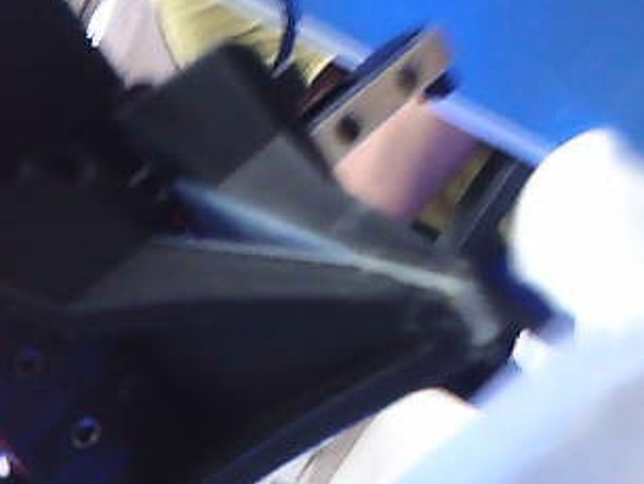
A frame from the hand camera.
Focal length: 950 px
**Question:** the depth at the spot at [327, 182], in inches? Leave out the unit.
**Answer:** 5.6

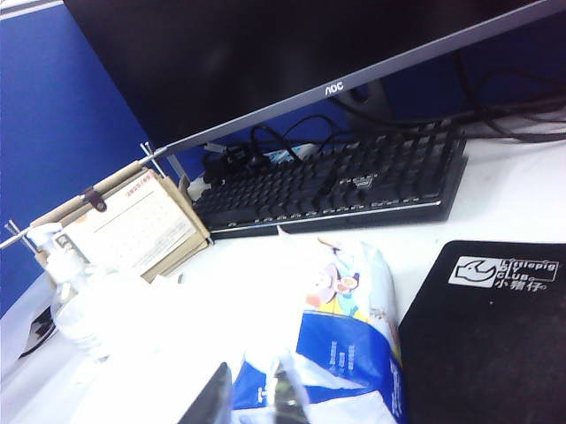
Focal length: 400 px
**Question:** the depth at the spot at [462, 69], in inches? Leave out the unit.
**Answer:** 20.0

